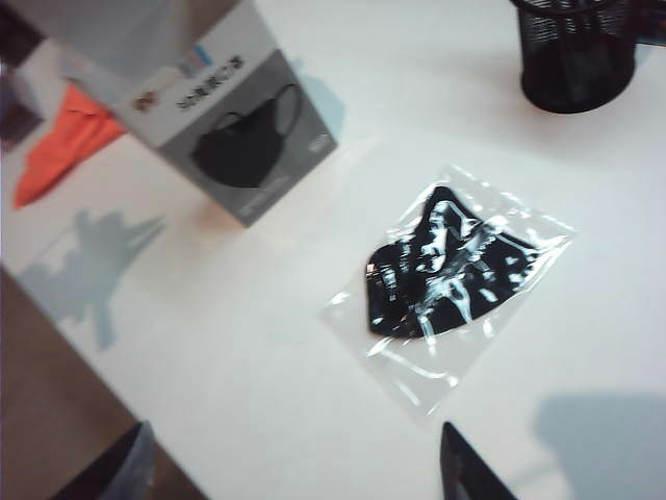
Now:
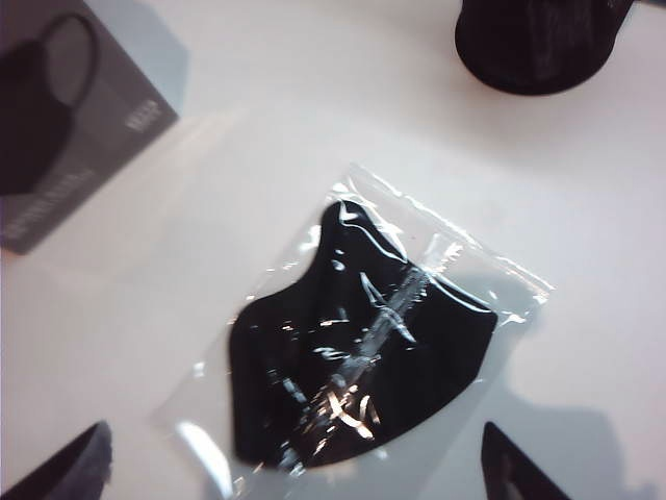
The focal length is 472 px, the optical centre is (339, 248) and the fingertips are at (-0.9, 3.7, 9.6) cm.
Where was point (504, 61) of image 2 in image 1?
[551, 92]
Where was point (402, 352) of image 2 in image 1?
[473, 273]
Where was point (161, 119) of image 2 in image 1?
[328, 145]
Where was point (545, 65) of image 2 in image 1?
[579, 92]
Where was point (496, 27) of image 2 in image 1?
[543, 71]
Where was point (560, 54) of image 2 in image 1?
[588, 84]
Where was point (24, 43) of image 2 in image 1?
[267, 100]
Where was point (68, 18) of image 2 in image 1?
[288, 87]
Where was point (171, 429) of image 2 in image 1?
[330, 321]
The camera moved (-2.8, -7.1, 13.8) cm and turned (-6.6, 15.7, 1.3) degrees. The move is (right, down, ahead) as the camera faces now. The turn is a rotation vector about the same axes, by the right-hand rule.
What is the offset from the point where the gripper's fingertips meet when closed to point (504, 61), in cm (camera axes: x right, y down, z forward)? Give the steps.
Match in image 1: (551, 92)
Lens distortion: small
Without the rotation = (551, 92) rotated by (6.6, -15.7, -1.3) degrees = (411, 41)
Parallax in x = 411 − 504 = -93 px
Pixels from centre = 411 − 339 = 72 px
Depth = (focal length × move right − pixels from centre × move ahead) ÷ parallax = (472 × (-2.8) − 72 × 13.8) ÷ (-93) = (-1321.6 − 993.6) ÷ (-93) = -2315.2 ÷ (-93) = 24.9 cm
Right of the camera = (x − centre x) × depth ÷ focal length = (504 − 339) × 24.9 ÷ 472 = 8.7 cm
Down from the camera = (y − centre y) × depth ÷ focal length = (61 − 248) × 24.9 ÷ 472 = -9.9 cm
Offset = (right, down, depth) − fingertips = (8.7, -9.9, 24.9) − (-0.9, 3.7, 9.6) = (9.6, -13.6, 15.3) cm
Between the fingers? no
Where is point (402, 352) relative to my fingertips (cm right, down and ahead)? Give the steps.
Match in image 1: (473, 273)
Lens distortion: small
Without the rotation = (473, 273) rotated by (6.6, -15.7, -1.3) degrees = (340, 217)
Parallax in y = 217 − 352 = -135 px
Pixels from centre = 217 − 248 = -31 px
Depth = (focal length × move down − pixels from centre × move ahead) ÷ parallax = (472 × (-7.1) − (-31) × 13.8) ÷ (-135) = (-3351.2 − (-427.8)) ÷ (-135) = -2923.4 ÷ (-135) = 21.7 cm
Right of the camera = (x − centre x) × depth ÷ focal length = (402 − 339) × 21.7 ÷ 472 = 2.9 cm
Down from the camera = (y − centre y) × depth ÷ focal length = (352 − 248) × 21.7 ÷ 472 = 4.8 cm
Offset = (right, down, depth) − fingertips = (2.9, 4.8, 21.7) − (-0.9, 3.7, 9.6) = (3.8, 1.1, 12.1) cm
Between the fingers? no
